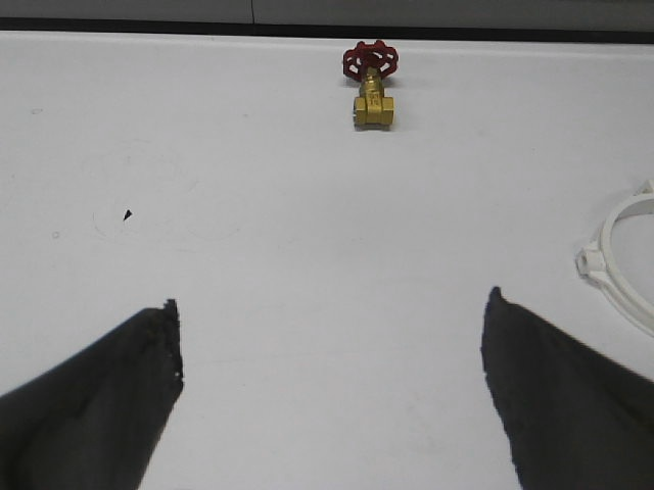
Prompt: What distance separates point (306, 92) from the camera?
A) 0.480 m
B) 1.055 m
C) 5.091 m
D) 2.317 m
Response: A) 0.480 m

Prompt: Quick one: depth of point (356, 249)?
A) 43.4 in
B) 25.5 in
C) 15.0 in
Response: C) 15.0 in

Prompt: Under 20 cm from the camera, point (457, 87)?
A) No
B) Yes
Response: A) No

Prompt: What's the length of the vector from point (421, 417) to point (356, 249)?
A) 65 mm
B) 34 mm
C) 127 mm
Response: C) 127 mm

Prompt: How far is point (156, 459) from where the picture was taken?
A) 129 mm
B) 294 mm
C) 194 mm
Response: B) 294 mm

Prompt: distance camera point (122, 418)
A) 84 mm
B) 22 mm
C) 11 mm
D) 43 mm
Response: A) 84 mm

